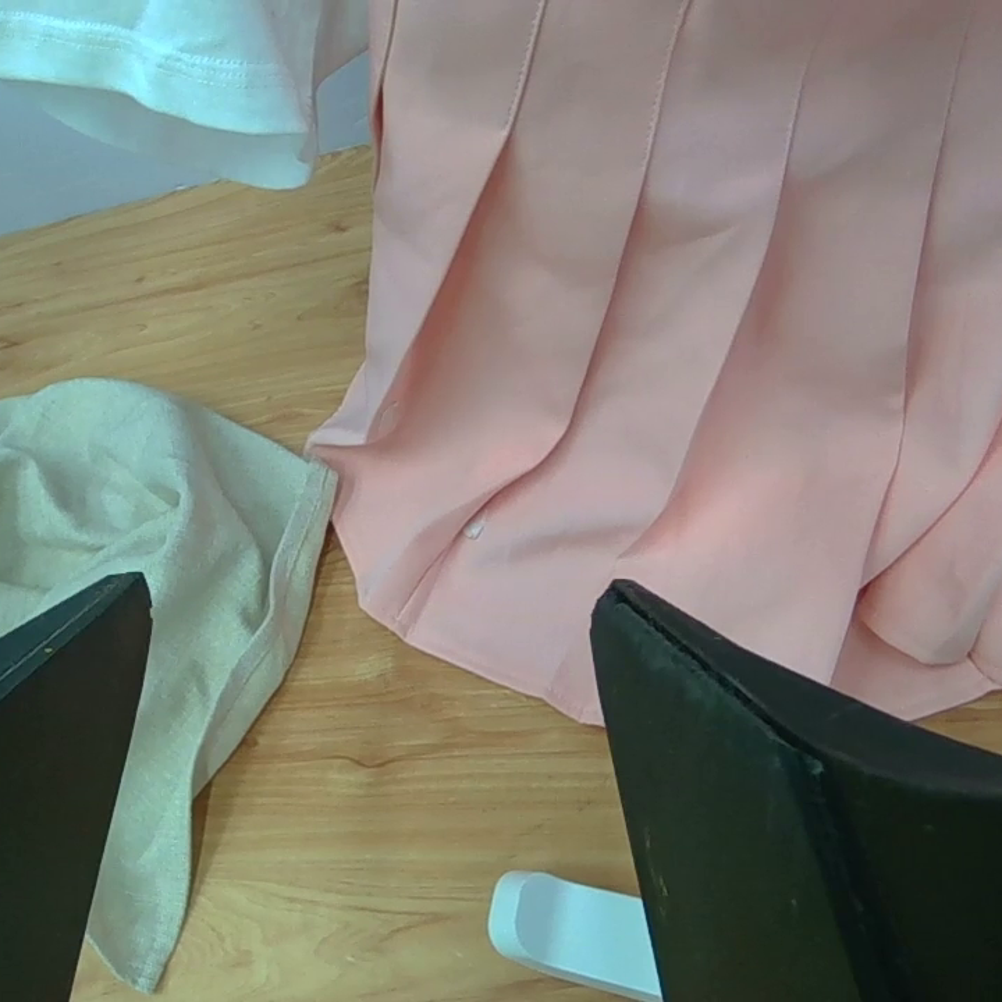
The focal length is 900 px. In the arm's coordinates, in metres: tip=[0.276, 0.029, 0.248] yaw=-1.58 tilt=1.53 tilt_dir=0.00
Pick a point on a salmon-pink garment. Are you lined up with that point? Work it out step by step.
Salmon-pink garment: at (816, 366)
Spot straight below the gripper: (552, 900)
Gap right in the picture ≈ 0.127 m
Gap up in the picture ≈ 0.164 m
Picture right, in the arm's axes = (cos(yaw), sin(yaw)) = (cos(-1.58), sin(-1.58)) = (-0.009, -1.000)
Picture up, in the arm's axes = (-sin(yaw), cos(yaw)) = (1.000, -0.009)
Move = gap right × picture right + gap up × picture up = 0.127 × (-0.009, -1.000) + 0.164 × (1.000, -0.009) = (0.163, -0.128) m
New position = tip + move = (0.276, 0.029) + (0.163, -0.128) = (0.439, -0.099) m
Length of the move = √(0.163² + (-0.128)²) = 0.207 m
Lined up (within 0.02 m)? 0.207 ≥ 0.02, so no
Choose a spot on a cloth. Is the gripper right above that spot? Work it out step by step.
Cloth: at (54, 489)
Spot straight below the gripper: (552, 900)
Gap right in the picture ≈ -0.272 m
Gap up in the picture ≈ 0.257 m
Picture right, in the arm's axes = (cos(yaw), sin(yaw)) = (cos(-1.58), sin(-1.58)) = (-0.009, -1.000)
Picture up, in the arm's axes = (-sin(yaw), cos(yaw)) = (1.000, -0.009)
Move = gap right × picture right + gap up × picture up = -0.272 × (-0.009, -1.000) + 0.257 × (1.000, -0.009) = (0.259, 0.270) m
New position = tip + move = (0.276, 0.029) + (0.259, 0.270) = (0.535, 0.299) m
Length of the move = √(0.259² + 0.270²) = 0.374 m
Lined up (within 0.02 m)? 0.374 ≥ 0.02, so no
